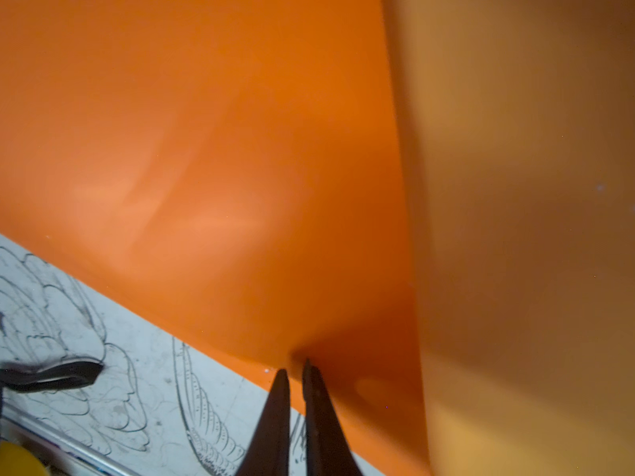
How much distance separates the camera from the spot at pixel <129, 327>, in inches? Approx. 4.5 in.
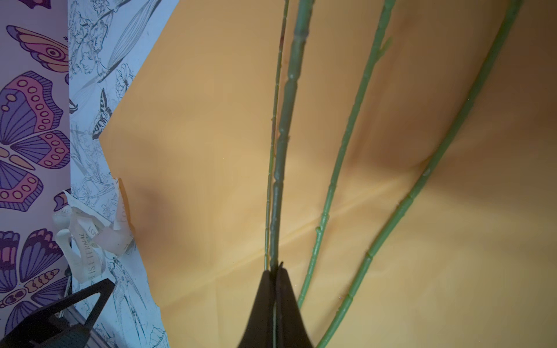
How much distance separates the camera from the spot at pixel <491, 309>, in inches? Approx. 4.9 in.
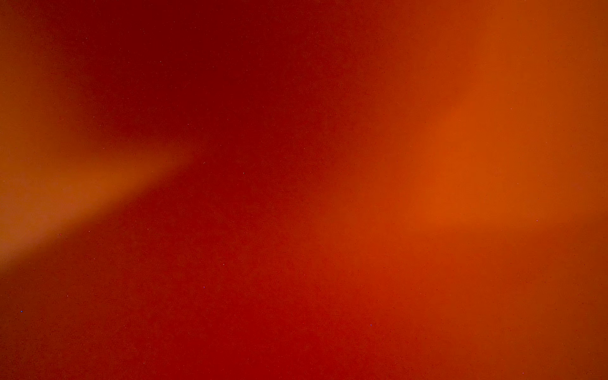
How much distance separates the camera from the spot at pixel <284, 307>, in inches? Approx. 0.8 in.
